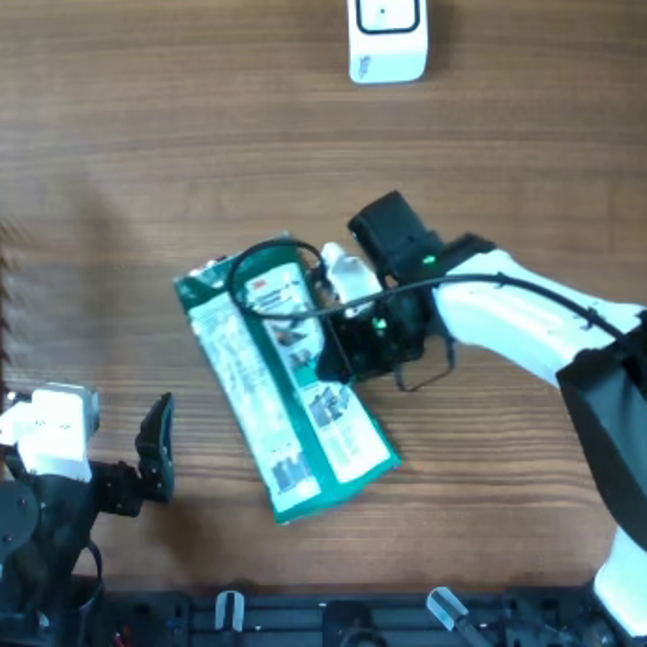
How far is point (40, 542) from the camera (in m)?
0.569
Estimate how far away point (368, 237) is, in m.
0.759
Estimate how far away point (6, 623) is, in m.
0.584
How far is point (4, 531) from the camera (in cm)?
55.1
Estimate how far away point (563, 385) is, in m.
0.484
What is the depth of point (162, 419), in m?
0.705
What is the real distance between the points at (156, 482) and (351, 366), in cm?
21.1
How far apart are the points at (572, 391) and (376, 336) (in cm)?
32.7
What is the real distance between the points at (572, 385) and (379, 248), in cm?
31.0
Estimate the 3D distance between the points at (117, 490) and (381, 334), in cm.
27.3
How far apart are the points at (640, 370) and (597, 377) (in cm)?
5.4
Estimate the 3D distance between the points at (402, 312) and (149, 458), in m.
0.234
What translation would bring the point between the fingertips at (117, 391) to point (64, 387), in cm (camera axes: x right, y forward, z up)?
-4.8, 0.6, 0.3
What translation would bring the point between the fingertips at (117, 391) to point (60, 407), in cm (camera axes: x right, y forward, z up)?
-5.0, 0.4, -1.5
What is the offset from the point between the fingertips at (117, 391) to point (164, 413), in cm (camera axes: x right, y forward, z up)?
4.7, -3.8, -1.5
